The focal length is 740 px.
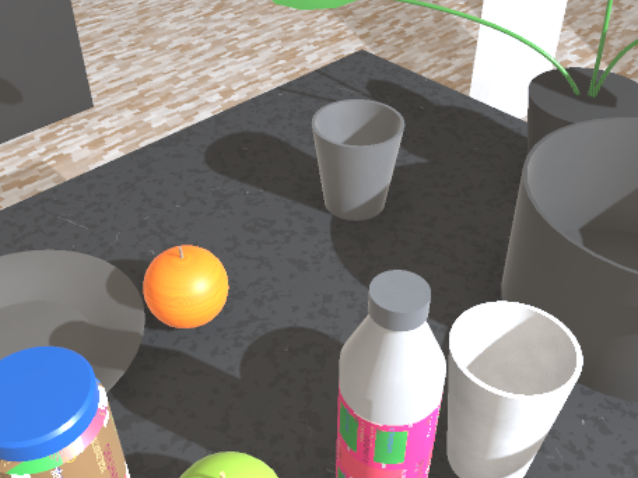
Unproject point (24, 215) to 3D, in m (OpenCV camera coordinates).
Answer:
(-0.277, -0.022, 0.684)

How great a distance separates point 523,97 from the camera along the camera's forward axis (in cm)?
220.3

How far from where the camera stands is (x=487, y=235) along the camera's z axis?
2.179 feet

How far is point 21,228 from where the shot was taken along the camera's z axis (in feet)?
2.196

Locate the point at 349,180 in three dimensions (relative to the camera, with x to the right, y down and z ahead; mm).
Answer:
(26, -51, 644)

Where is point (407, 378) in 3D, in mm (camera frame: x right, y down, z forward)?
(44, 69, 369)

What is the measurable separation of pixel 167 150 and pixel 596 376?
0.472 metres

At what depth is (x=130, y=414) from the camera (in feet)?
1.682

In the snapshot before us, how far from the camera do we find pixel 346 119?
26.86 inches

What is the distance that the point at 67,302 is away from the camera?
23.21 inches

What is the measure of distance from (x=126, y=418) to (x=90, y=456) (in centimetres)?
14.4

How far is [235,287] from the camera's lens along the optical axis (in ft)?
2.006

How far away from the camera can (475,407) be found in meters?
0.416

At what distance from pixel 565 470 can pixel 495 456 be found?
0.074 meters

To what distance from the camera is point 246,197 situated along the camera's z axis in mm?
706
